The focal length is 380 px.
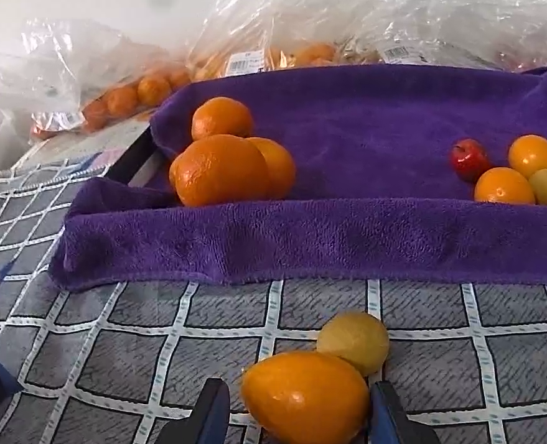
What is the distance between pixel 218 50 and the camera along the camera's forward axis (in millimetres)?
404

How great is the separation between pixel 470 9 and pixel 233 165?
281 mm

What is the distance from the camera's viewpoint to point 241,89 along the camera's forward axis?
0.32 m

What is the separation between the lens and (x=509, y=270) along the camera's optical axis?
14.2 cm

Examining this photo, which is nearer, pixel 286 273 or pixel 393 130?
pixel 286 273

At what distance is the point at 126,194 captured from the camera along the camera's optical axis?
0.708 feet

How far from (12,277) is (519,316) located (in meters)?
0.29

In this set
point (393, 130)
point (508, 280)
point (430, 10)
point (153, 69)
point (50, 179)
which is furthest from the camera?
point (153, 69)

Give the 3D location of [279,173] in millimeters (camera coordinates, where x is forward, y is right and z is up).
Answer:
(197, 3, 25)

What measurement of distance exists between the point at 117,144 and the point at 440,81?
298mm

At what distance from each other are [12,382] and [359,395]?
0.17 m

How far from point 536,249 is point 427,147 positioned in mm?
120

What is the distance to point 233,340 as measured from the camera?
5.88 inches

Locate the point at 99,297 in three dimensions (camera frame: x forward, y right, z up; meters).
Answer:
(0.184, -0.092, -0.036)

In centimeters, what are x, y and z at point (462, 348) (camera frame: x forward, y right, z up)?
(12.7, 7.2, -4.6)

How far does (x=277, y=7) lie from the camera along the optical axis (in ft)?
1.21

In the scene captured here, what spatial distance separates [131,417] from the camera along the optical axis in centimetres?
12.6

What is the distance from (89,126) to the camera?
0.41 m

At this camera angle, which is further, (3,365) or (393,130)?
(393,130)

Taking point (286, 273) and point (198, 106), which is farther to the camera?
point (198, 106)

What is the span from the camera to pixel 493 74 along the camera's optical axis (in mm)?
271

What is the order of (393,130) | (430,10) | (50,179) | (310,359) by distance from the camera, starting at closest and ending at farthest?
(310,359) < (393,130) < (430,10) < (50,179)

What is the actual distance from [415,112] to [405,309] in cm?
19.2
